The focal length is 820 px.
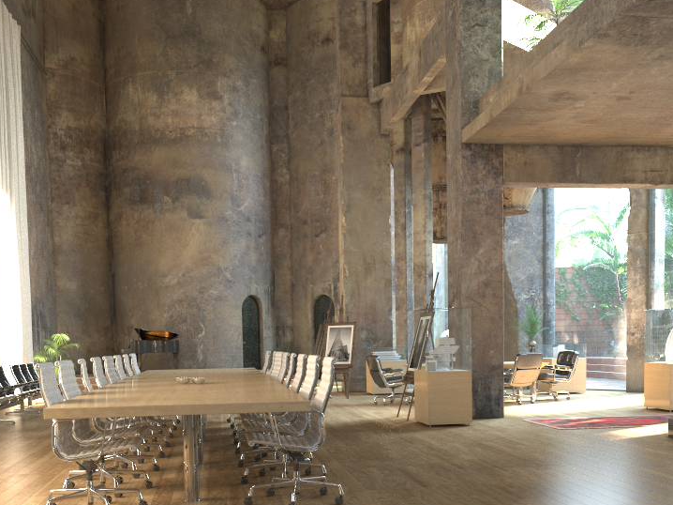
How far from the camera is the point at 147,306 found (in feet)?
80.4

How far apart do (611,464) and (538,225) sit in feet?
39.8

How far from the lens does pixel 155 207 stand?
2471cm

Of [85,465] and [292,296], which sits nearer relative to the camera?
[85,465]

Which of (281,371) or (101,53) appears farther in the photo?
(101,53)

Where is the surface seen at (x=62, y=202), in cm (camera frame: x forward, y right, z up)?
(2452, -790, 139)

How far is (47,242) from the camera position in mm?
23352

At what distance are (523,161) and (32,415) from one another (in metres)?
8.85

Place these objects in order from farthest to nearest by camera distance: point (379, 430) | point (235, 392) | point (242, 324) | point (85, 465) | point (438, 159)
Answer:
point (242, 324) → point (438, 159) → point (379, 430) → point (235, 392) → point (85, 465)

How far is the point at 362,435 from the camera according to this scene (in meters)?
9.75

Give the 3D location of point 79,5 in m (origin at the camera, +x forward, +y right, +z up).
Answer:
(25.75, -7.47, 7.03)

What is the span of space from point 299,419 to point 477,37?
7.24m

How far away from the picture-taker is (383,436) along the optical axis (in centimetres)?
961

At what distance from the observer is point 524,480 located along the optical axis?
6342mm

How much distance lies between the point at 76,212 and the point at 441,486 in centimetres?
2068

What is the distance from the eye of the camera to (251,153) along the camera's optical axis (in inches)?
1018

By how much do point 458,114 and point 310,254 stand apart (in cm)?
1432

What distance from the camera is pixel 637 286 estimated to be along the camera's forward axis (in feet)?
54.8

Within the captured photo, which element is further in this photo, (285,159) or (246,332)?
(285,159)

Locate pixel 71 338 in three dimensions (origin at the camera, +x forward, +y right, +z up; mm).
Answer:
(24163, -7755, -2500)

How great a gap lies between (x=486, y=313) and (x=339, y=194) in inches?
312

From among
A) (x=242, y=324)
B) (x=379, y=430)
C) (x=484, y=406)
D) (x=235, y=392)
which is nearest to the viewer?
(x=235, y=392)

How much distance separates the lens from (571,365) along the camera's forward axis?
1490 centimetres
